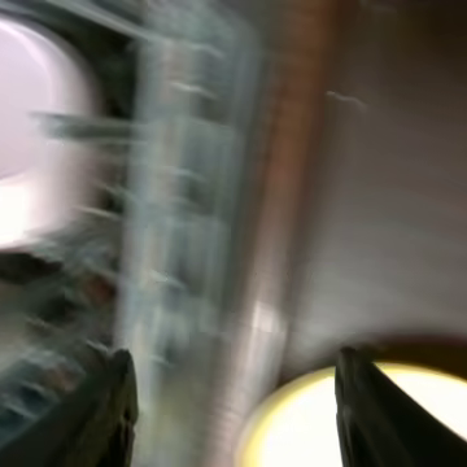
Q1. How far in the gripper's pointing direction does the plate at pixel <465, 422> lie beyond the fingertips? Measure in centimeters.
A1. around 8.4 cm

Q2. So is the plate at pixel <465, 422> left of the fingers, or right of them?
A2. right

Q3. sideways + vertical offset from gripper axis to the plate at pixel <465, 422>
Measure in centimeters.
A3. 12.3 cm to the right and 10.8 cm down

